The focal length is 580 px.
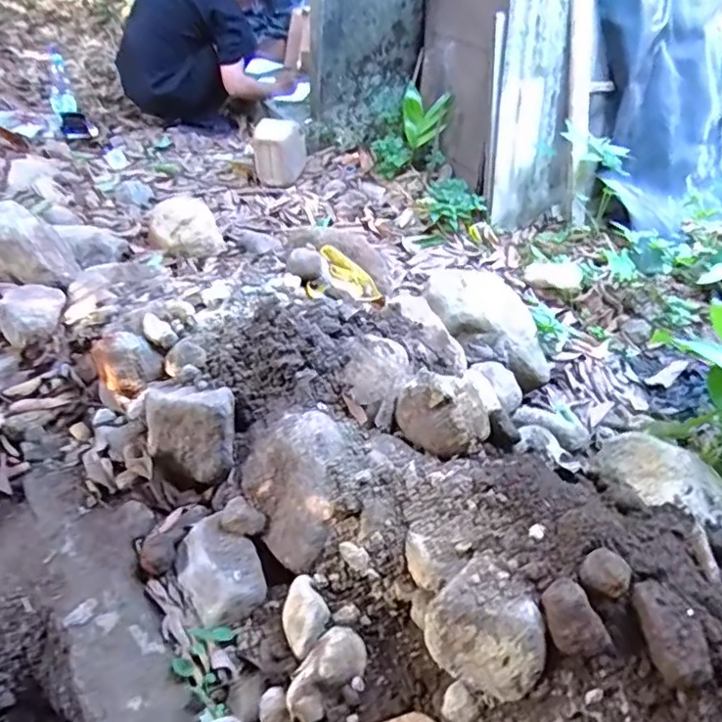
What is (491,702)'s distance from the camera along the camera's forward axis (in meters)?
0.637

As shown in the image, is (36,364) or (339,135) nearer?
(36,364)

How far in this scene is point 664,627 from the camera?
22.90 inches

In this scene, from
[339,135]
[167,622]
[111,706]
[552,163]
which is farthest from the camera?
[339,135]

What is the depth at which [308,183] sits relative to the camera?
7.450ft

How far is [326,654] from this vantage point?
70.6cm

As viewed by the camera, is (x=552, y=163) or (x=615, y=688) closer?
(x=615, y=688)

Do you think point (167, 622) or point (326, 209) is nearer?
point (167, 622)

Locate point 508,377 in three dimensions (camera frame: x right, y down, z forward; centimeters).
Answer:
(27.8, 3.0, 109.3)

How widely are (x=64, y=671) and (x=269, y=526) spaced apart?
12.90 inches

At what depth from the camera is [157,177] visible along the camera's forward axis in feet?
6.856

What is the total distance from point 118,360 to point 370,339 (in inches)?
17.10

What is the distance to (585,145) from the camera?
1.841m

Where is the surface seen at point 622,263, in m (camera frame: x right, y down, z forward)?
(0.836, -0.311, 1.841)

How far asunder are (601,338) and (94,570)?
134.6 cm

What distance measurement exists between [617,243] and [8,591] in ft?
5.993

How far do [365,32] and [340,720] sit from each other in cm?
215.2

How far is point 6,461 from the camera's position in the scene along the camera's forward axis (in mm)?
1023

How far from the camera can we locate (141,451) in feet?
3.203

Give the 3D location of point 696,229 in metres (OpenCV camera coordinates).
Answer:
(1.141, -0.448, 1.958)

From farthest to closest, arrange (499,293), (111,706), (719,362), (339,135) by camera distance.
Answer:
(339,135)
(499,293)
(719,362)
(111,706)

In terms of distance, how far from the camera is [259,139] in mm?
2075

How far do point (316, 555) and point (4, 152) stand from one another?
7.014ft
